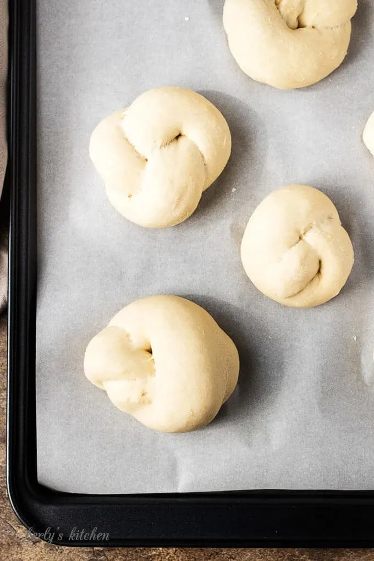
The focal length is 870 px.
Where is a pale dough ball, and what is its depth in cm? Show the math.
Location: (165, 363)
Endpoints: (92, 339), (234, 388)
Apparent size = √((234 - 92)² + (388 - 339)²) = 150 px
Real size ≈ 8.0 cm
Depth = focal length · real size / apparent size = 870 · 8.0 / 150 = 46.4 cm
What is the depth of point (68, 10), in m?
0.500
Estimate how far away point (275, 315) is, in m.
0.492
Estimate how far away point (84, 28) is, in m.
0.498
